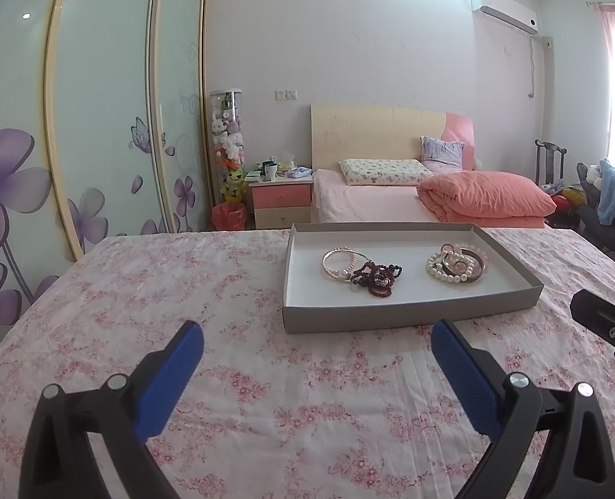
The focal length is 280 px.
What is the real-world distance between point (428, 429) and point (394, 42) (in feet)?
8.38

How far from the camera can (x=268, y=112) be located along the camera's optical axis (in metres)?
2.04

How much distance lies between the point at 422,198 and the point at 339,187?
0.54 meters

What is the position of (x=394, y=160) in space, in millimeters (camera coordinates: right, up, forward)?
(688, 710, 2048)

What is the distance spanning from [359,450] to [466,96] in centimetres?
278.2

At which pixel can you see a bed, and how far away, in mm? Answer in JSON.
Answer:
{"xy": [409, 196], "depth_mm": 1630}

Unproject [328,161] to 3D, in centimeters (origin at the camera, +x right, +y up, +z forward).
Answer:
(16.8, 71.1, 216.1)

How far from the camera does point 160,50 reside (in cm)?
112.3

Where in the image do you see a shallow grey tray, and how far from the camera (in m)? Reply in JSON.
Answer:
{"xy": [409, 311], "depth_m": 0.257}

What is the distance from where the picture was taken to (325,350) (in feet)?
0.82

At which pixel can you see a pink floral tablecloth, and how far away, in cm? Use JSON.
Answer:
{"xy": [274, 403], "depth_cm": 19.8}

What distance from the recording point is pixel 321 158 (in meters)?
2.15

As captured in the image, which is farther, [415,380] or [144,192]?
[144,192]

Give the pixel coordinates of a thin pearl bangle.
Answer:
(339, 262)

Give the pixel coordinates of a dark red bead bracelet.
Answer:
(375,275)

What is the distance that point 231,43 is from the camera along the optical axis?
68.71 inches

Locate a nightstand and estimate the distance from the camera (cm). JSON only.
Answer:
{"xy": [281, 196], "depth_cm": 200.3}

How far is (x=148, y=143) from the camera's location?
1248 millimetres

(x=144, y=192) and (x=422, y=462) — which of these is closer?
(x=422, y=462)

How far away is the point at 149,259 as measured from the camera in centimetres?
41.5

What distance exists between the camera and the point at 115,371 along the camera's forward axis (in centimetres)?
20.9

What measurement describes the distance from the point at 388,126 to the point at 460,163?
70.5 cm

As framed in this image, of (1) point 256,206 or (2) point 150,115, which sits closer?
(2) point 150,115
